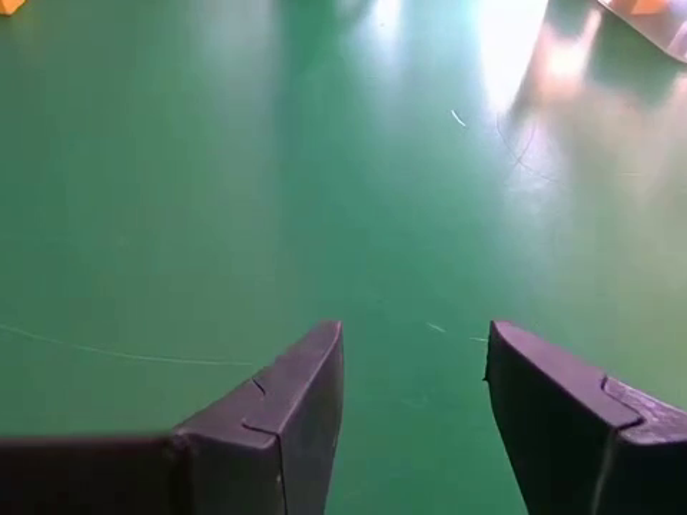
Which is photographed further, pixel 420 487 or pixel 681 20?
pixel 681 20

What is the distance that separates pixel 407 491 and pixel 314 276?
0.274 feet

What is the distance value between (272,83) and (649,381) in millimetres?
232

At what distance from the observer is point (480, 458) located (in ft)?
0.477

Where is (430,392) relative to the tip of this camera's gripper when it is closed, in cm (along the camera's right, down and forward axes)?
(1.1, 2.8, 5.0)

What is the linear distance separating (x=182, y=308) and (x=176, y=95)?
13.3cm

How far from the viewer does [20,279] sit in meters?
0.176

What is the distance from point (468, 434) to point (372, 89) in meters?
0.196

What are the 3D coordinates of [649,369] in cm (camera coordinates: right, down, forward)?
(11.6, 4.3, 16.7)

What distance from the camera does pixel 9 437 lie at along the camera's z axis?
14.3cm

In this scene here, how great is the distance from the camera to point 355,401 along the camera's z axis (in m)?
0.155

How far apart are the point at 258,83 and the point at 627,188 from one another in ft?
0.675

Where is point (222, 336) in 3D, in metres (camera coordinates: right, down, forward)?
(-0.042, 0.028, 0.166)

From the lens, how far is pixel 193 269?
0.599 ft

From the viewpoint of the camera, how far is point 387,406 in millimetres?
154

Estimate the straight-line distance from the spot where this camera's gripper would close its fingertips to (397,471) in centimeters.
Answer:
5.8

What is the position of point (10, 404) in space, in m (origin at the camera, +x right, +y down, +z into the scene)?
(-0.102, 0.045, 0.149)

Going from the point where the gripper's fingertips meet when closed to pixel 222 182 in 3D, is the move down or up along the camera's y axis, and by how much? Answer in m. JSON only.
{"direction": "up", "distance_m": 0.052}

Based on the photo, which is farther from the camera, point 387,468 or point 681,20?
point 681,20

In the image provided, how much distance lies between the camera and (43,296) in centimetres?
17.2

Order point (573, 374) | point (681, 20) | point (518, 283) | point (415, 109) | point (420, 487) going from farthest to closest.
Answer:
point (681, 20) → point (415, 109) → point (518, 283) → point (420, 487) → point (573, 374)

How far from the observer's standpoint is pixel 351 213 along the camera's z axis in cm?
20.6

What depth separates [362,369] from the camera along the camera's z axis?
16.1 cm

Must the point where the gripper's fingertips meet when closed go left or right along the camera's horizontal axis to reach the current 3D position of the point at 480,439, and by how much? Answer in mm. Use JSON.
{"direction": "right", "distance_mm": 26}

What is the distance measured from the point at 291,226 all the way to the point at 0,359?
10.8 cm

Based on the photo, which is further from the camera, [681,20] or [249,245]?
[681,20]

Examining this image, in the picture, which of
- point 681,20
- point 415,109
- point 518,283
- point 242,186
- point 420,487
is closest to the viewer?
point 420,487
